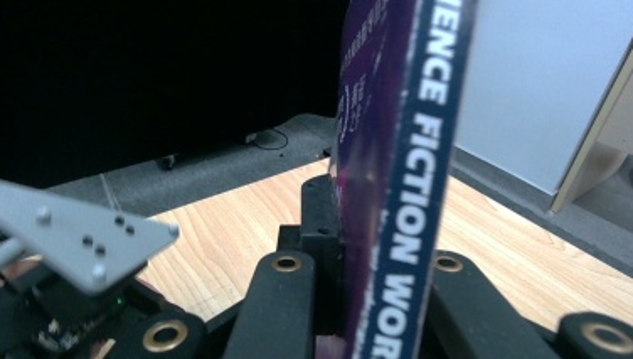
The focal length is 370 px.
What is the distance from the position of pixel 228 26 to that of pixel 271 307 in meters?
1.394

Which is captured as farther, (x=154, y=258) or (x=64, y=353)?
(x=154, y=258)

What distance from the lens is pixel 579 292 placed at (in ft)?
1.170

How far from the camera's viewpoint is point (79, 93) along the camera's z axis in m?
1.119

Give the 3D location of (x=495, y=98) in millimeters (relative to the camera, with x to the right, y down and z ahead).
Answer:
(725, -327, 1483)

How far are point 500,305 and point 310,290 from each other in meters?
0.032

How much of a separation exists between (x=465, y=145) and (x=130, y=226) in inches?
66.46

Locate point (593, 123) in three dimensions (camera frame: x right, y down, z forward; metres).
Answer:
(0.937, -0.188, 1.240)

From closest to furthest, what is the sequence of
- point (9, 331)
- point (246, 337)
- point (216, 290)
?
point (246, 337) < point (9, 331) < point (216, 290)

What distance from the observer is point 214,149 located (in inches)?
69.12

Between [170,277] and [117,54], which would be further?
[117,54]

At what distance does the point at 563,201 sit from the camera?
140.7 centimetres

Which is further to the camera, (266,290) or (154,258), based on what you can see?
(154,258)

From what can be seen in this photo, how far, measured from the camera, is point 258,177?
157.2 cm

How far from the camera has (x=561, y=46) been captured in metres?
1.243

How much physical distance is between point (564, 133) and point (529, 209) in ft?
1.051

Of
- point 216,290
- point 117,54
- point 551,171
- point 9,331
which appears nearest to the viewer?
point 9,331

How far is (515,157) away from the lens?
149.1 cm

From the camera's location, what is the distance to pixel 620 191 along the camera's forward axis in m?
1.573

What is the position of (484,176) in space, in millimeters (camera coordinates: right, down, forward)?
(748, -15, 1637)

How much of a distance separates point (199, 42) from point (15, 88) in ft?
1.809

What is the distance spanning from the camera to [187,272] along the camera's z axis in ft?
1.175

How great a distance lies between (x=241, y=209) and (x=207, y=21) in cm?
102.5
